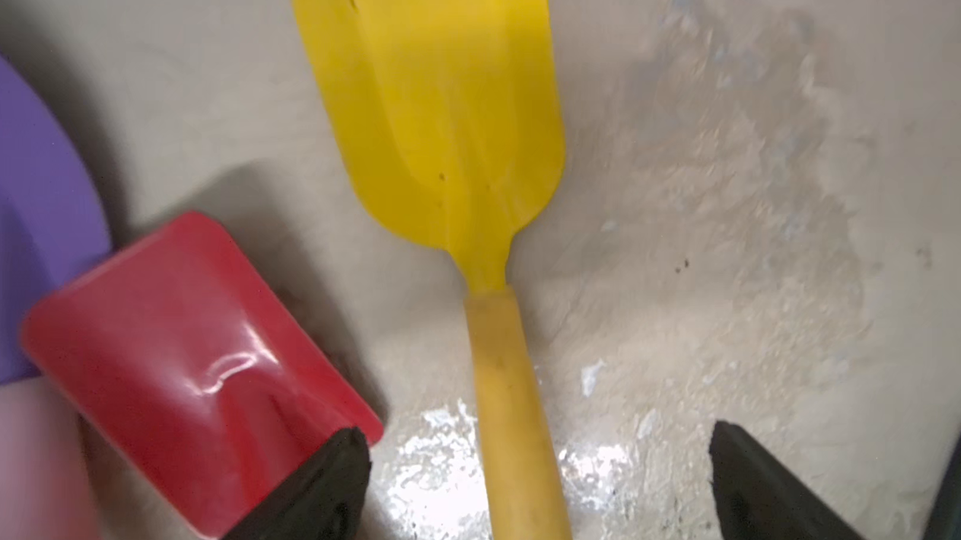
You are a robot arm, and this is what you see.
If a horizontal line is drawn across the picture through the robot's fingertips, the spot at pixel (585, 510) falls below it.
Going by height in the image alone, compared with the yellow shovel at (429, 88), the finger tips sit lower.
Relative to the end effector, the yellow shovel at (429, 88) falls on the left.
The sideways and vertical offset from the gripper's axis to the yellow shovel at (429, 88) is 38 mm to the left and 65 mm up.
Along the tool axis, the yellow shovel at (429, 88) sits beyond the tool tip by 81 mm.
